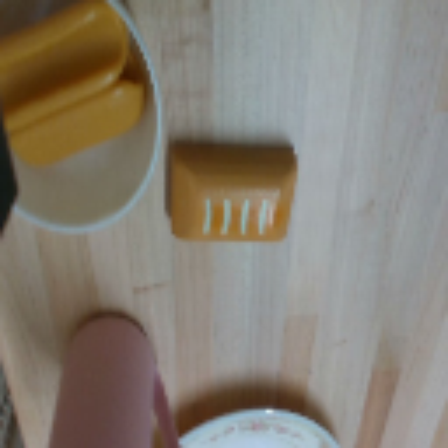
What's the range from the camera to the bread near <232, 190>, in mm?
Roughly 310 millimetres
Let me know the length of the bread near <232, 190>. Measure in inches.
Roughly 3.5 inches
